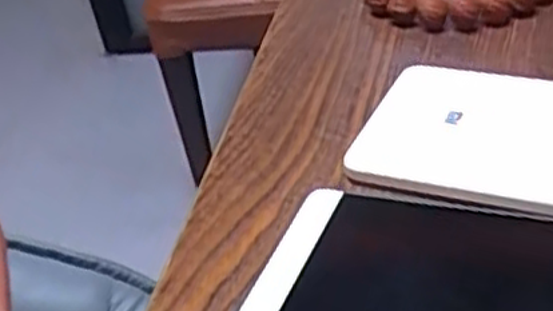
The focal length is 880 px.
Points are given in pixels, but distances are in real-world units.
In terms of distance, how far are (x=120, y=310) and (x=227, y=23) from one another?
2.273 feet

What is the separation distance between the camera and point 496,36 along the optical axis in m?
0.406

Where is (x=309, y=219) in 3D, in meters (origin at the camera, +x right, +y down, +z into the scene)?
(0.012, 0.023, 0.322)

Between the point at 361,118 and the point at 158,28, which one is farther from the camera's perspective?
the point at 158,28

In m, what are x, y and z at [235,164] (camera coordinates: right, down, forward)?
(-0.016, 0.004, 0.348)

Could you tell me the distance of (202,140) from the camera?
50.47 inches

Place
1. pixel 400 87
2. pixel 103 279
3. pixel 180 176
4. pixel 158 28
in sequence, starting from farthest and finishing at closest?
pixel 180 176 → pixel 158 28 → pixel 103 279 → pixel 400 87

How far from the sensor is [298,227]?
0.323 metres

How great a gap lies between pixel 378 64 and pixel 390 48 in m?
0.014

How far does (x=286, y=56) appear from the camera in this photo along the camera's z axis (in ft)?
1.343

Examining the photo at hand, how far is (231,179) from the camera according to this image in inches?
13.37

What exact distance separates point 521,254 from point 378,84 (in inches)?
4.16

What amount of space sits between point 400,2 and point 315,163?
0.379 feet

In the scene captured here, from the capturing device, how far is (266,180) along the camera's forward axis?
0.335 meters

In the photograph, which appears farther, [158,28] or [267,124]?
[158,28]

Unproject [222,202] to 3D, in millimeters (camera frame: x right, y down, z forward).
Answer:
(-20, 17, 328)

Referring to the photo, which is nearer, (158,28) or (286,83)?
(286,83)

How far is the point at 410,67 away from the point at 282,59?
0.067m

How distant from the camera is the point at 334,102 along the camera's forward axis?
0.373 meters

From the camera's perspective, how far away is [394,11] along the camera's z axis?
0.417 metres

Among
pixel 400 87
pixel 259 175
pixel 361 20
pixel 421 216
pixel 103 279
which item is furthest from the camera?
pixel 103 279

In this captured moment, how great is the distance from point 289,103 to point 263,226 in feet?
0.250

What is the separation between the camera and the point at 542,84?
350mm
